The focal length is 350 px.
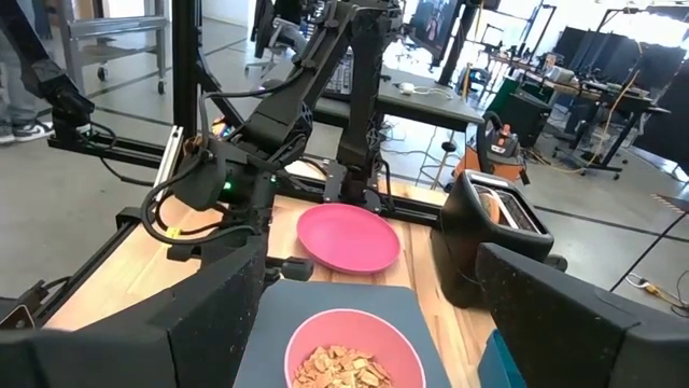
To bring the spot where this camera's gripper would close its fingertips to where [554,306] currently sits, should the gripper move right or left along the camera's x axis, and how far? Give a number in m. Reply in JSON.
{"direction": "right", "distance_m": 0.035}

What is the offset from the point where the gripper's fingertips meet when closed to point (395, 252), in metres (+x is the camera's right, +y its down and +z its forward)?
(0.092, 0.084, 0.536)

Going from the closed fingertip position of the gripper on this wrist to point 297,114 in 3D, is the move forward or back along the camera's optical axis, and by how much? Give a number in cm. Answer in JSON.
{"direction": "forward", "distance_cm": 31.5}

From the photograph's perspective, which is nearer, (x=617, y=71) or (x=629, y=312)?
(x=629, y=312)

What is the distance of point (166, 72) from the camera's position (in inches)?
127.94

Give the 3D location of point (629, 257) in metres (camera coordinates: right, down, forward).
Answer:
(2.196, 0.455, 2.621)

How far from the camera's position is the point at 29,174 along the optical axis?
72.04 inches

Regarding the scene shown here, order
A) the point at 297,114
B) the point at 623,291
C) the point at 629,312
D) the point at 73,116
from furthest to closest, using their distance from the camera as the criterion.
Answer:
the point at 623,291 → the point at 73,116 → the point at 297,114 → the point at 629,312

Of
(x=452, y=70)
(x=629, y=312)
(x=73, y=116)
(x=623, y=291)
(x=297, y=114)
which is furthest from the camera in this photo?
(x=623, y=291)

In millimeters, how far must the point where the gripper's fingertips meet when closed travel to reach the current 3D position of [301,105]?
352

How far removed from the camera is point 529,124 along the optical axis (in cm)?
365.1

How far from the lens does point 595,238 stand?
2753 millimetres

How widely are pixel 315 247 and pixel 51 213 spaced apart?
166.0 cm

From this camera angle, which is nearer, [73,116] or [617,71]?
[73,116]

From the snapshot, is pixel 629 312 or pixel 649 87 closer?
pixel 629 312

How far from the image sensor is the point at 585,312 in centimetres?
6.6

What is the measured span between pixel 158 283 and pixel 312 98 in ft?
1.092

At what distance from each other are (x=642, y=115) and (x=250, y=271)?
186.67 inches

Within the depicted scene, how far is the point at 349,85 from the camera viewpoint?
1.258m

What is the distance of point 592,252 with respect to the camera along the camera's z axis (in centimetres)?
254.2

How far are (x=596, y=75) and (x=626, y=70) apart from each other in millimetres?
249

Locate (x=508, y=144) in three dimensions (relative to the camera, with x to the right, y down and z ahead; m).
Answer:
(1.267, -0.392, 2.612)

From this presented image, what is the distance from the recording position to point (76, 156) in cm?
205.3

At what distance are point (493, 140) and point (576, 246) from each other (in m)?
0.999

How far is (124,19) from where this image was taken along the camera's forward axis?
2331 mm

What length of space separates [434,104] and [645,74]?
3.768 meters

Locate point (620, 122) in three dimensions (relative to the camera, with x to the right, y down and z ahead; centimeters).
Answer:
(308.8, -82.3, 379.9)
